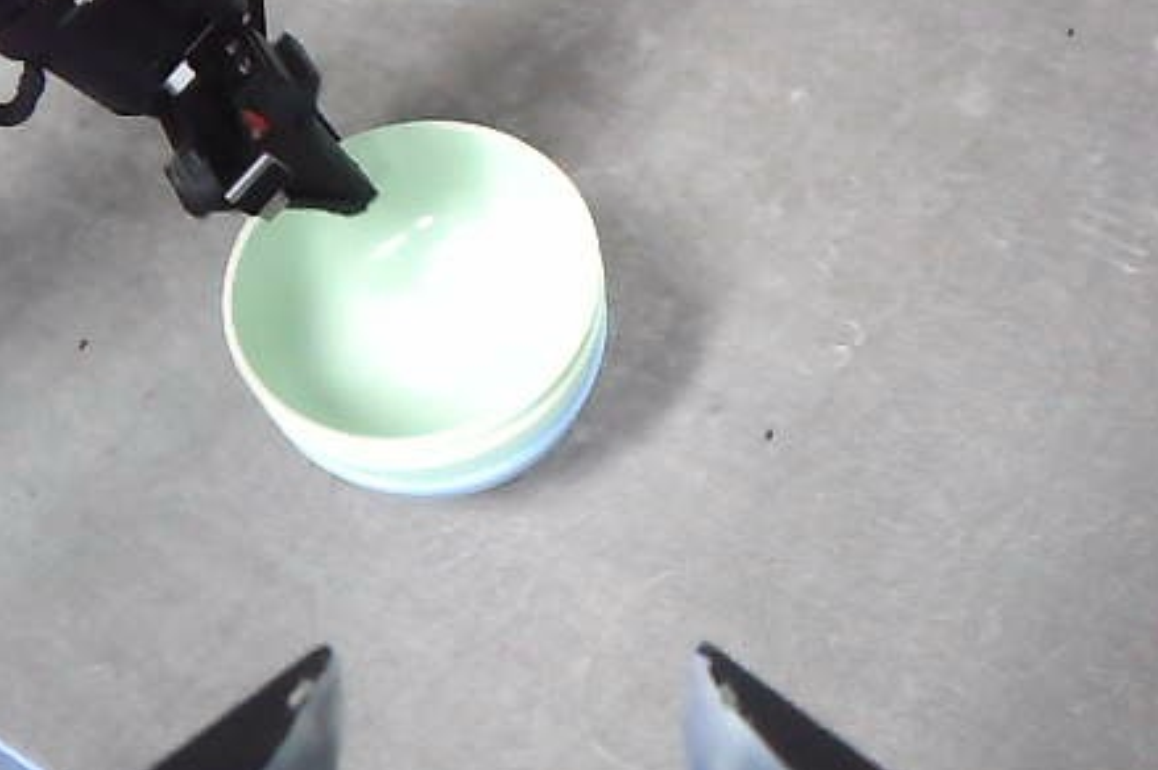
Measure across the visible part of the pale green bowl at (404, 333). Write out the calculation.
Actual size ≈ 13.7 cm
Opposite edges: (280, 423), (569, 180)
Size in the image = √((569 − 280)² + (423 − 180)²) = 378 px
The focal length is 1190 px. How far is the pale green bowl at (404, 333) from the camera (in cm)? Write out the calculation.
Distance from the camera = focal length × actual size ÷ size in the image = 1190 × 13.7 ÷ 378 = 43.1 cm
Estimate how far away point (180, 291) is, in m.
0.531
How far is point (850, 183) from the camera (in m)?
0.510
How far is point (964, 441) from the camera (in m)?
0.457
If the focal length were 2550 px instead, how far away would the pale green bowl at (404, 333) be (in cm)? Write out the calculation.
Distance from the camera = focal length × actual size ÷ size in the image = 2550 × 13.7 ÷ 378 = 92.4 cm
